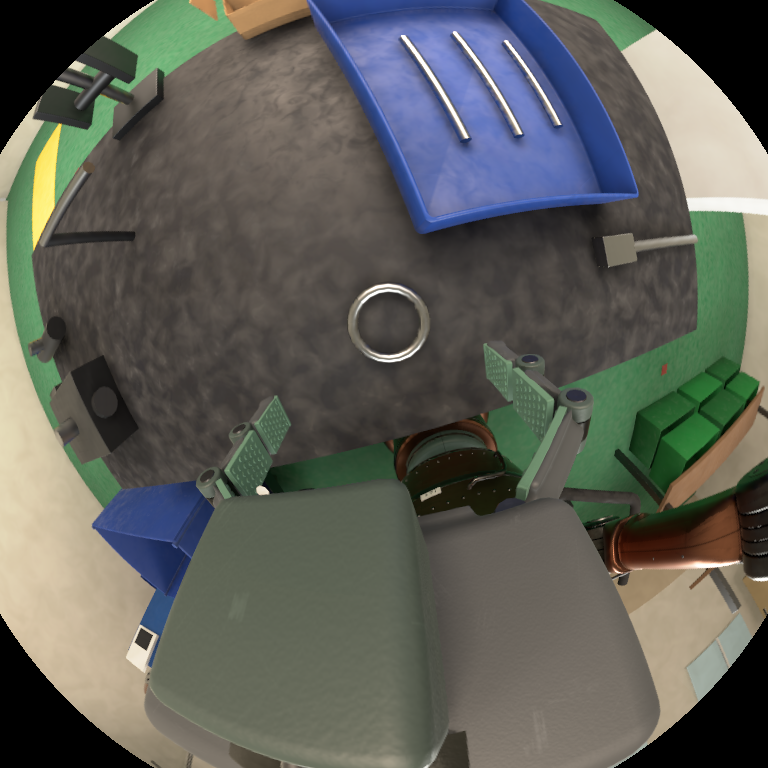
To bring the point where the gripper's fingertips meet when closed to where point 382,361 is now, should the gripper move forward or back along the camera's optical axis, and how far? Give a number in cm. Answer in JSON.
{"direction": "forward", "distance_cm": 20.5}

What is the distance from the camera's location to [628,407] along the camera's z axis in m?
1.354

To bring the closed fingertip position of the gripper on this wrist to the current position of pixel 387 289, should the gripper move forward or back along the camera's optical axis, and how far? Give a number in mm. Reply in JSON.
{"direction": "forward", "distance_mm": 165}

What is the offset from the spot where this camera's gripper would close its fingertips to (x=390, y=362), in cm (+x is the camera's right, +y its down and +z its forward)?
(1.1, -3.2, 20.6)

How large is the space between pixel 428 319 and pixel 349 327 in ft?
0.352

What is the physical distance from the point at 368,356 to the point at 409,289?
0.108 metres

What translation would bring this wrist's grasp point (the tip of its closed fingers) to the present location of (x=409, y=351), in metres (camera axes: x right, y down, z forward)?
(0.037, -0.046, 0.198)

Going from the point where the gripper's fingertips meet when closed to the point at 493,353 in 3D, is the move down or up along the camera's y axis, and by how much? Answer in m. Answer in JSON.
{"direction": "up", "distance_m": 0.019}

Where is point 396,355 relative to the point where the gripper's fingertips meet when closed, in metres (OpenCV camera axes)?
(0.020, -0.041, 0.201)

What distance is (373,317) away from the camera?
0.367 metres

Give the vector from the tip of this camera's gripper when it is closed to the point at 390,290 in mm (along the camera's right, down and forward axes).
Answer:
(11, -124, 166)

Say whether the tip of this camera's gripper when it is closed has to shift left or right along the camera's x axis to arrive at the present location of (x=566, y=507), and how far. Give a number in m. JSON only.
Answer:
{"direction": "right", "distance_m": 0.037}

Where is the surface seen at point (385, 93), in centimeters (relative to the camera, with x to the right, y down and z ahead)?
(0.2, -41.5, 22.3)

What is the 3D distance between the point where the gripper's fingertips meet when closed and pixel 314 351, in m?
0.241

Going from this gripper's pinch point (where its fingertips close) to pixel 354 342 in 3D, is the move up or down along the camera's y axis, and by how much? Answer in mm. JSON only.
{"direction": "up", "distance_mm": 58}

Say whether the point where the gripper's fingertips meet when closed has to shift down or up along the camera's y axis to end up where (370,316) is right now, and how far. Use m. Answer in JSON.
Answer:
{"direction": "up", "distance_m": 0.095}

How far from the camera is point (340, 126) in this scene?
0.828 ft

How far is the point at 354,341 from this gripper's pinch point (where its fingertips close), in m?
0.206

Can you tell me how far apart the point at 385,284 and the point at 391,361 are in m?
0.107

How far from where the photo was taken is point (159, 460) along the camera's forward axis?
48.9 centimetres
